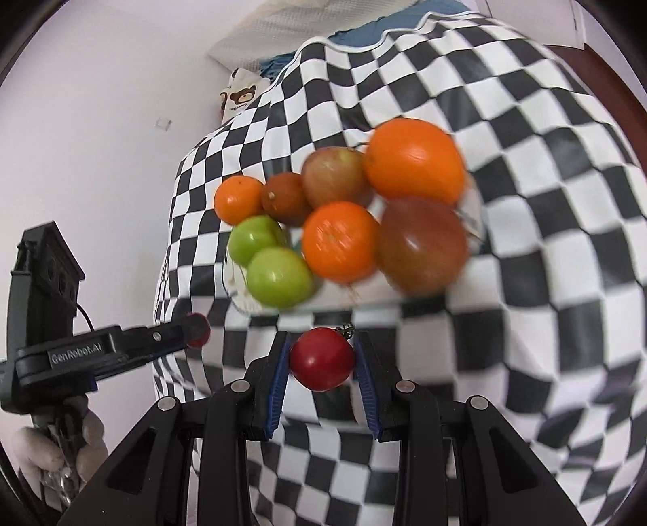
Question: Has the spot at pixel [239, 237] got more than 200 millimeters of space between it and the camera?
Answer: Yes

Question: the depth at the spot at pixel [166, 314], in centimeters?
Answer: Its depth is about 33.0 centimeters.

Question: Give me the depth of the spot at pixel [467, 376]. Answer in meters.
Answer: It's 0.134 meters away.

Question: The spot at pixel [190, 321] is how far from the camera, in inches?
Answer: It's 6.2 inches away.

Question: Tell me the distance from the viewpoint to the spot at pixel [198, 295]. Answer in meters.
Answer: The camera is 0.303 meters from the spot at pixel [198, 295].

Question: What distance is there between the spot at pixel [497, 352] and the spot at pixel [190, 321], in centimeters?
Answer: Around 20.7 centimeters.

